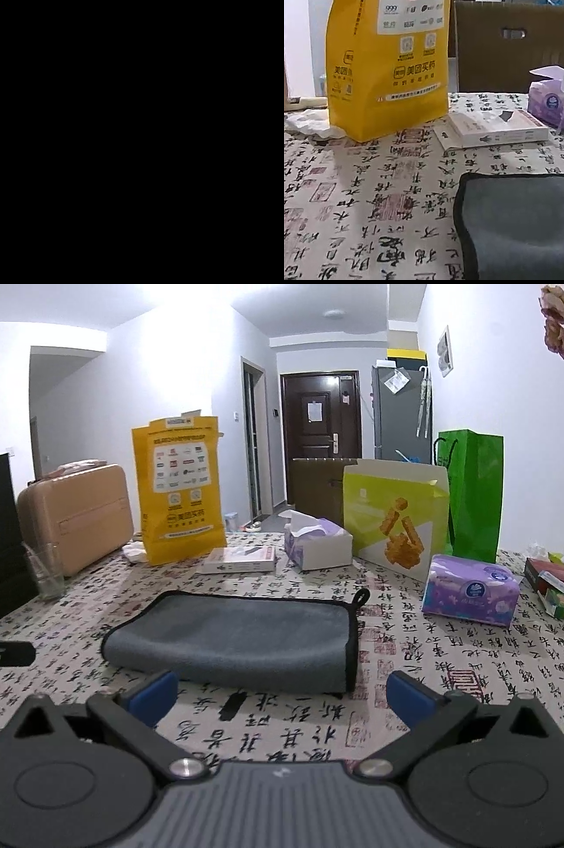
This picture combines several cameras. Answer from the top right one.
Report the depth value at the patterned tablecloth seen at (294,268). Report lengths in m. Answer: It's 0.336 metres away.
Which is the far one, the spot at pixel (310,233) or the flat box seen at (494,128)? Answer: The farther one is the flat box seen at (494,128).
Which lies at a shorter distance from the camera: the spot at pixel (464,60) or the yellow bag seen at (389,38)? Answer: The yellow bag seen at (389,38) is closest.
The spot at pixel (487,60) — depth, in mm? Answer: Looks like 1331 millimetres.
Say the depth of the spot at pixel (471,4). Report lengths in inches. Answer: I'd estimate 50.4 inches.
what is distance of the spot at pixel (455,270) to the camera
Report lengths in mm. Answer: Roughly 322 millimetres.
